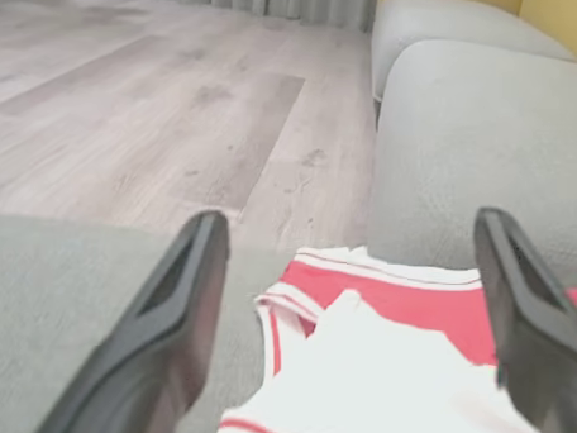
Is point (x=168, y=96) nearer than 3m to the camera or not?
yes

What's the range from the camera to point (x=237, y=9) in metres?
3.55m

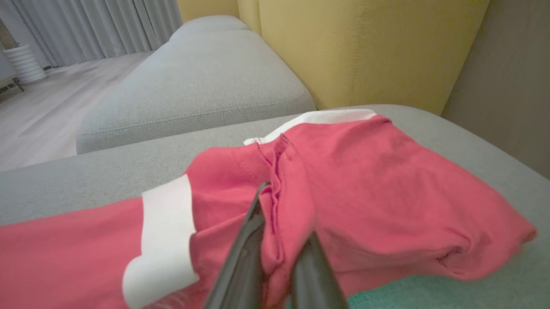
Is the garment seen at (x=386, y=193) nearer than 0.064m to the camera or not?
no

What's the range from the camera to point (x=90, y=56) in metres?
2.74m

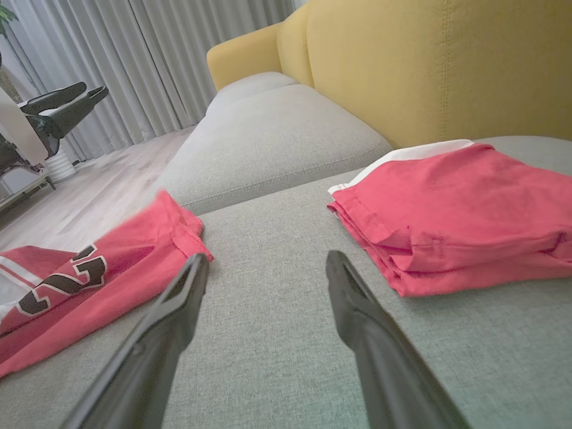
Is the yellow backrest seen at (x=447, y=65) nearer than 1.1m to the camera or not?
yes

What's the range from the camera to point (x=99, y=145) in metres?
3.43m

